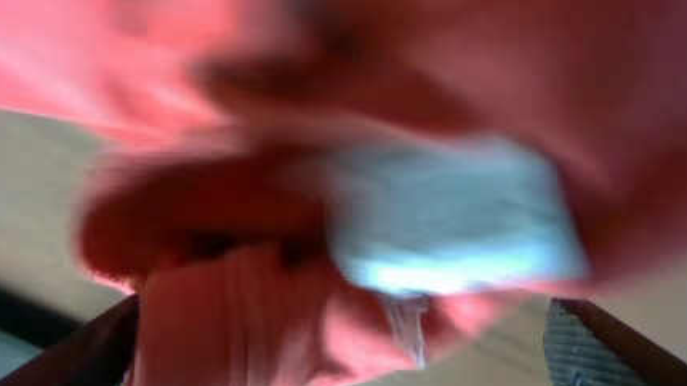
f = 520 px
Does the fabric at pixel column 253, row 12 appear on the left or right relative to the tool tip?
left
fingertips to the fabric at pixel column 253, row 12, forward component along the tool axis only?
6.6 centimeters
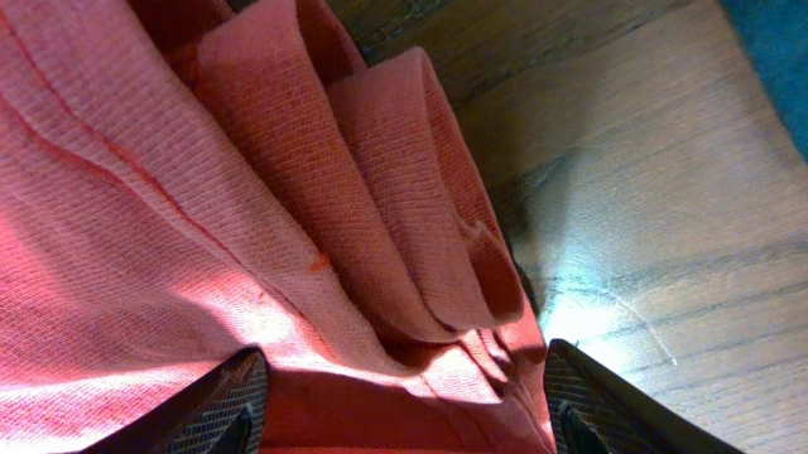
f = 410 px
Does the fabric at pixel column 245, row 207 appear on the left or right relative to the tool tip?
left
